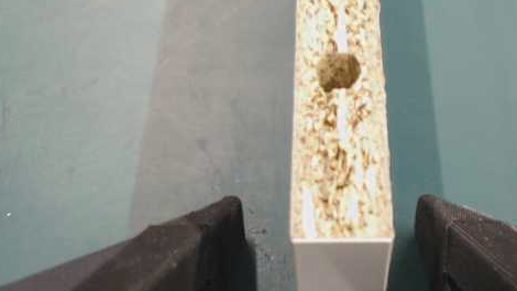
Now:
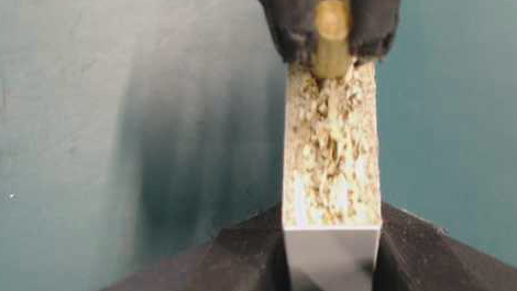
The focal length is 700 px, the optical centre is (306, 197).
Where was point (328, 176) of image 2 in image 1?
[337, 188]
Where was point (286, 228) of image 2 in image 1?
[294, 240]
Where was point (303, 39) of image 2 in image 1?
moved
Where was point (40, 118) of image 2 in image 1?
[39, 136]
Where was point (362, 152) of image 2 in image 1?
[372, 163]
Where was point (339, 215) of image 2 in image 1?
[349, 227]
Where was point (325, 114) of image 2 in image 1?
[333, 124]
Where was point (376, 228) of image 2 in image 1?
[388, 240]
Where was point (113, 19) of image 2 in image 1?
[115, 37]
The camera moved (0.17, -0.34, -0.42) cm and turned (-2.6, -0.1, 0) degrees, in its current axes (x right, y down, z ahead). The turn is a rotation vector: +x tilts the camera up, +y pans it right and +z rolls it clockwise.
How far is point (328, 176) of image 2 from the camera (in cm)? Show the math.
Match in image 1: (337, 188)
Lens distortion: small
Without the rotation = (337, 188) rotated by (2.6, 0.1, 0) degrees = (338, 156)
Parallax in y = 156 − 176 = -20 px
Pixels from centre = 156 − 197 = -41 px
Depth = (focal length × move down − pixels from centre × move ahead) / parallax = (700 × (-0.34) − (-41) × (-0.42)) / (-20) = (-238 − 17.22) / (-20) = -255.22 / (-20) = 12.8 cm
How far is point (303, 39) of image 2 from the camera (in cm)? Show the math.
Match in image 1: it moved, so can't triangulate
Estimated depth ≈ 12.0 cm
